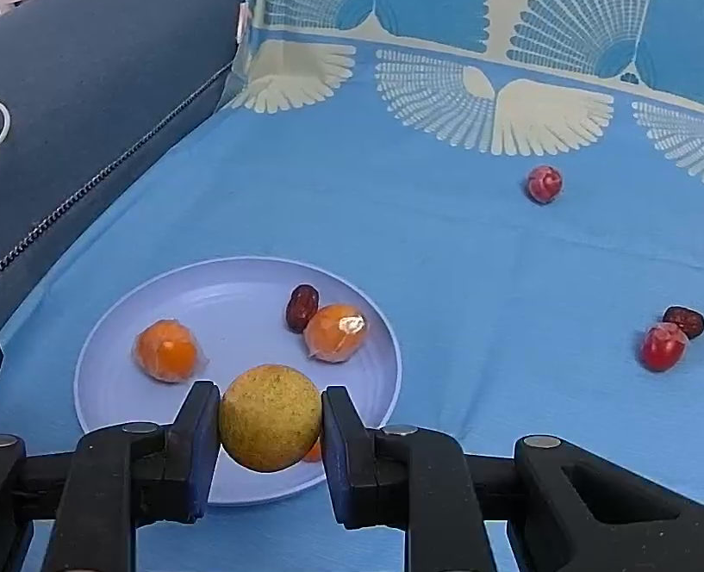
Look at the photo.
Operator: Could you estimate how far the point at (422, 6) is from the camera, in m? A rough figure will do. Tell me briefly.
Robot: The point at (422, 6) lies at roughly 0.67 m from the camera.
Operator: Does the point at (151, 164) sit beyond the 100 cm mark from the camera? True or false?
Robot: False
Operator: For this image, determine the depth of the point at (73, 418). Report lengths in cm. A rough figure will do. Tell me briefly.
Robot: The point at (73, 418) lies at roughly 36 cm from the camera.
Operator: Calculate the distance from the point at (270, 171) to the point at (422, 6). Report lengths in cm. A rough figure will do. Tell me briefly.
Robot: The Euclidean distance from the point at (270, 171) to the point at (422, 6) measures 27 cm.
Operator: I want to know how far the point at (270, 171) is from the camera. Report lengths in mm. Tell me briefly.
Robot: Looking through the camera, the point at (270, 171) is about 578 mm away.
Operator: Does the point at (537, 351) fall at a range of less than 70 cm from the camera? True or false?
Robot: True
